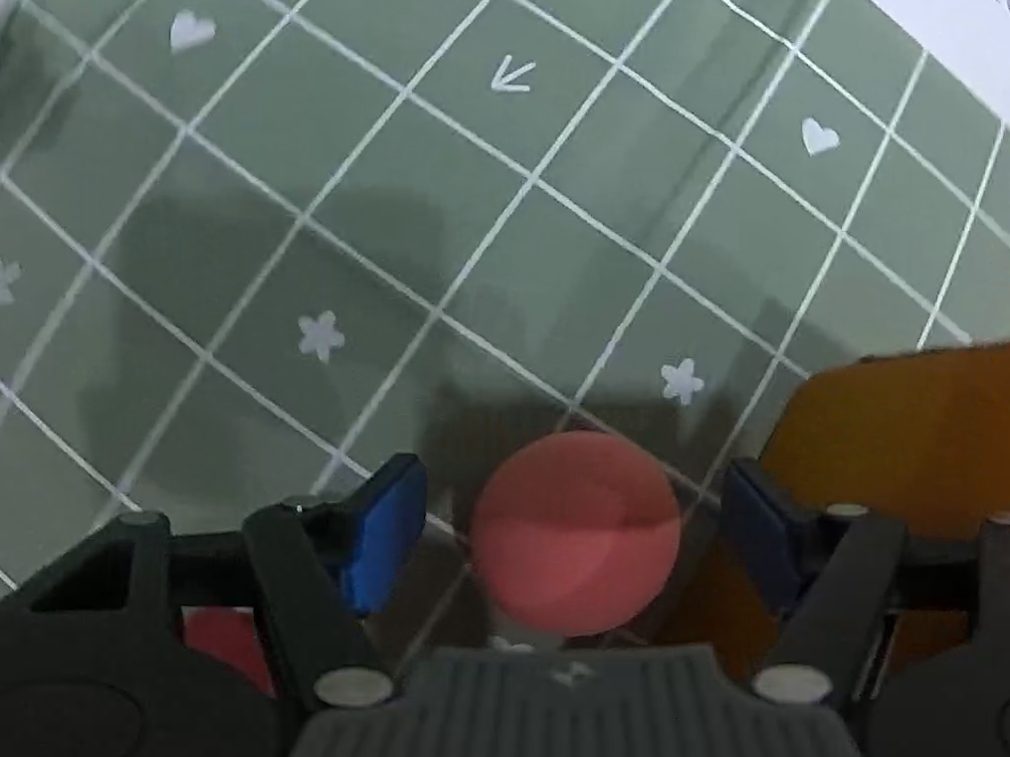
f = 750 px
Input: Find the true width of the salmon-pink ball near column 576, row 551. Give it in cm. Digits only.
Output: 5.2
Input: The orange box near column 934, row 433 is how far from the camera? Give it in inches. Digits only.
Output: 5.7
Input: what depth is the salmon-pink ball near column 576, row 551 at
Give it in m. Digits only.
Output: 0.158
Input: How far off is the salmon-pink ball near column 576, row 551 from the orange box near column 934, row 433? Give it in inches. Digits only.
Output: 3.2
